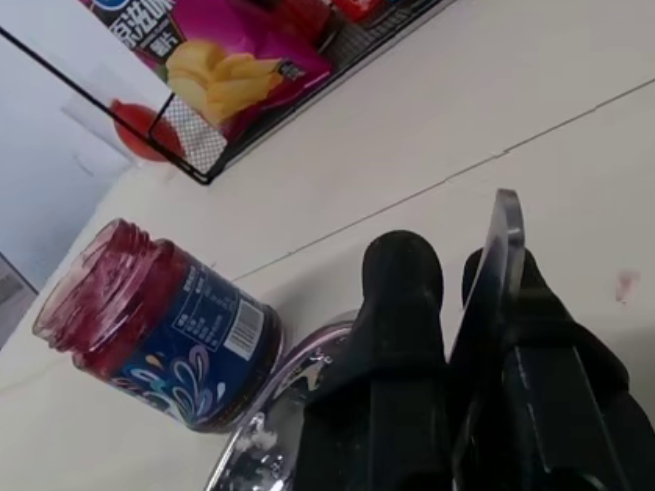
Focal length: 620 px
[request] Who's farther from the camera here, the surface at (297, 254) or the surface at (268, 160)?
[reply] Seen from the camera, of the surface at (297, 254) and the surface at (268, 160) the further one is the surface at (268, 160).
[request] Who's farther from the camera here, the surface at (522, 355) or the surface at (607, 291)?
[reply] Seen from the camera, of the surface at (522, 355) and the surface at (607, 291) the further one is the surface at (607, 291).
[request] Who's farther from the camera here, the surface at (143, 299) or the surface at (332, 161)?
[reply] Seen from the camera, of the surface at (143, 299) and the surface at (332, 161) the further one is the surface at (332, 161).
